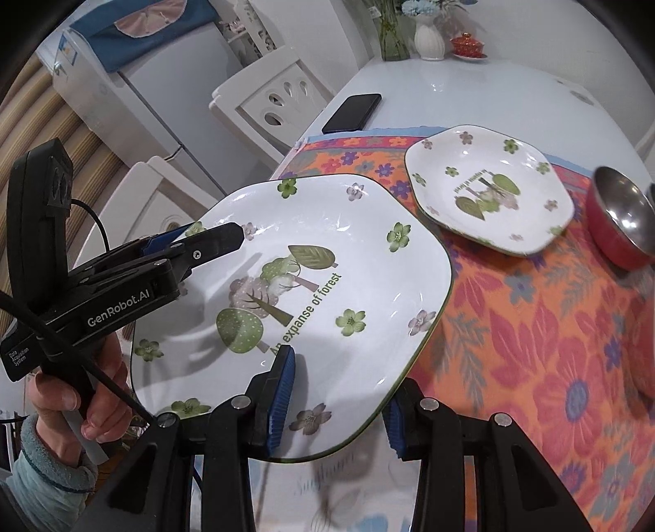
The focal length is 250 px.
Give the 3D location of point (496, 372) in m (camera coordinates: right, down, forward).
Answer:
(0.136, 0.082, 0.156)

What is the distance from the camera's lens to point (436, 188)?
25.4 cm

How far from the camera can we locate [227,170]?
3.182 ft

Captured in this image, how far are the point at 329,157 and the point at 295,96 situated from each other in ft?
1.110

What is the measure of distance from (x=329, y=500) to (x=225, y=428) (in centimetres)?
14.7

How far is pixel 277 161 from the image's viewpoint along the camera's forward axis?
0.494 m

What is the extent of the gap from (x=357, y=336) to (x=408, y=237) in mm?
61

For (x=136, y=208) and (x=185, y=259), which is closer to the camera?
(x=185, y=259)

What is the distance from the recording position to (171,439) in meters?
0.051

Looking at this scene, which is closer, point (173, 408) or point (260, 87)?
point (173, 408)

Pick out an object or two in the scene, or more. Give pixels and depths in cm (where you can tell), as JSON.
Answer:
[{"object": "smaller floral plate", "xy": [487, 188], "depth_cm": 23.7}, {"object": "large floral plate", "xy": [311, 287], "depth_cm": 15.7}, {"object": "flowered cloth", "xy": [553, 348]}, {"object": "red steel bowl", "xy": [619, 221]}]

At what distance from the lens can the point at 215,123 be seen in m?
0.841

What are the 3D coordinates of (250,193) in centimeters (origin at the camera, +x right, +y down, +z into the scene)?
(-6.1, -5.9, 19.0)

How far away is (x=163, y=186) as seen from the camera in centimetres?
35.9

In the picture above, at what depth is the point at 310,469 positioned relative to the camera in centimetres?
14.8

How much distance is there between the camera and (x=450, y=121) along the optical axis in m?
0.338

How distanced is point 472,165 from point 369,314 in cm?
25.2
